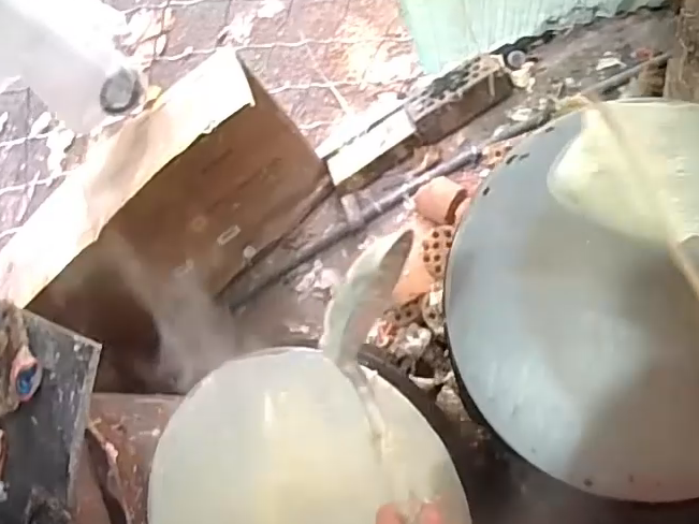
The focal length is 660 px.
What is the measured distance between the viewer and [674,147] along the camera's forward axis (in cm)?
57.6

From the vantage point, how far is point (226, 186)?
4.975 ft

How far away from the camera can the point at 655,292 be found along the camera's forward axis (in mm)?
558

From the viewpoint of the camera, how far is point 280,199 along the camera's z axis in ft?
5.136

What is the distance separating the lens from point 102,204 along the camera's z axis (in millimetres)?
1223

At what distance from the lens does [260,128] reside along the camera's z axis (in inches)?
56.39

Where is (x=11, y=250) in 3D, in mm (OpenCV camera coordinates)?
(-749, -56, 1302)

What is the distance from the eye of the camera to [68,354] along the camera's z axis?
805 mm

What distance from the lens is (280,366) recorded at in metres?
0.675

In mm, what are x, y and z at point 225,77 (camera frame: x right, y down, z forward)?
(-247, -335, 1179)

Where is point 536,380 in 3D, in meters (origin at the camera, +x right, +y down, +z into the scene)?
(0.170, 0.108, 0.579)

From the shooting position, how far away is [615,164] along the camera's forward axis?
1.876 feet
